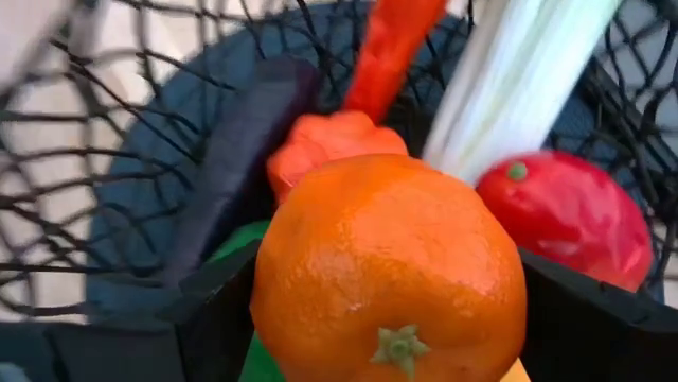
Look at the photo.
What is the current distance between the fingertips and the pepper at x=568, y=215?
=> 7.6 cm.
